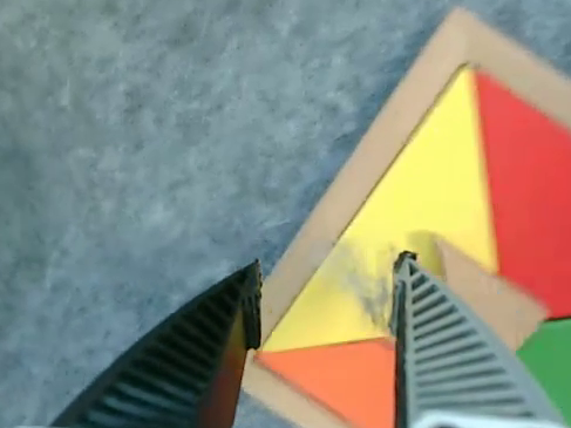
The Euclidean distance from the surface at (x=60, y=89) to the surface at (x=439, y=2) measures 110 mm.
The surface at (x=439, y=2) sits 136 mm from the camera.
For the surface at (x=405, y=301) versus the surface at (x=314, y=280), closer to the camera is the surface at (x=405, y=301).
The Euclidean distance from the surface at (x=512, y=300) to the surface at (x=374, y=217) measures 42 mm.
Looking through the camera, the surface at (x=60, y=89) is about 158 mm away.
